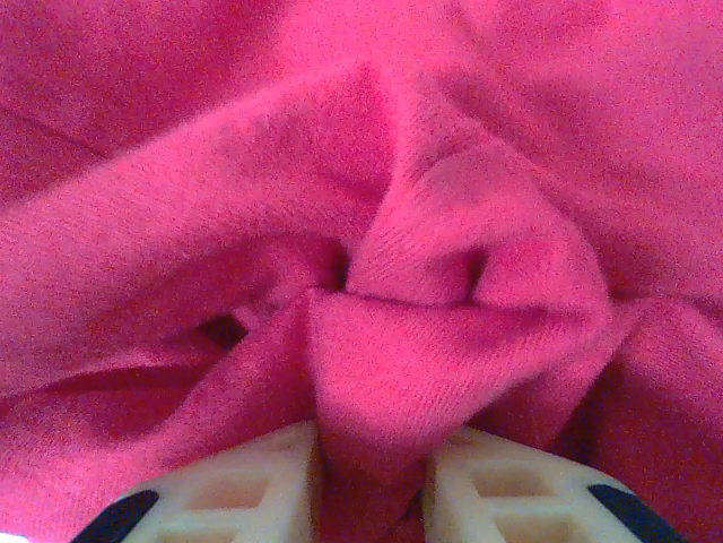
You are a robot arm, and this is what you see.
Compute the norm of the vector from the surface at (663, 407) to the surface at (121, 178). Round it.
4 inches

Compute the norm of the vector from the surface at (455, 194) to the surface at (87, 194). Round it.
2 inches

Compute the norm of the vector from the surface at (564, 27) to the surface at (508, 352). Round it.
3 inches

